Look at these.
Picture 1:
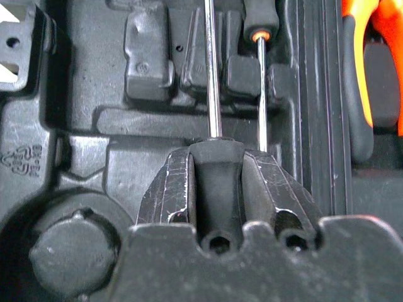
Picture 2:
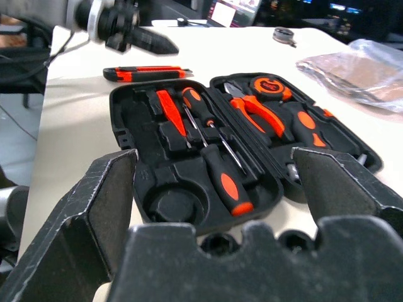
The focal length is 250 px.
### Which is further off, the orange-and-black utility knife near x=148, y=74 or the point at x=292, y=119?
orange-and-black utility knife near x=148, y=74

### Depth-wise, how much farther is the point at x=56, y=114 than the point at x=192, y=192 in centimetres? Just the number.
9.4

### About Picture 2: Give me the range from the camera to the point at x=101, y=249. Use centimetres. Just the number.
6.2

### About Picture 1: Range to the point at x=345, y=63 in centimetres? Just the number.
11.5

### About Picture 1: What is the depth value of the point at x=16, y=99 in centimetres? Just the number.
10.3

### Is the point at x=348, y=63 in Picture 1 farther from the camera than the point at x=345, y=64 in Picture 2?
no

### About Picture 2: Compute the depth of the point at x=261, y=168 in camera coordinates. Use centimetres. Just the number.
26.1

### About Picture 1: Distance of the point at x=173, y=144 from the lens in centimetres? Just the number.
11.6

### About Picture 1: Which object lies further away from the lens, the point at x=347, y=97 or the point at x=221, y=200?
point at x=347, y=97

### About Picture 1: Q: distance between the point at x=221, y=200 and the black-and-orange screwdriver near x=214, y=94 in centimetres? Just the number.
4.3

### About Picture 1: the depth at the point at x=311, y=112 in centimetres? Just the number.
10.7

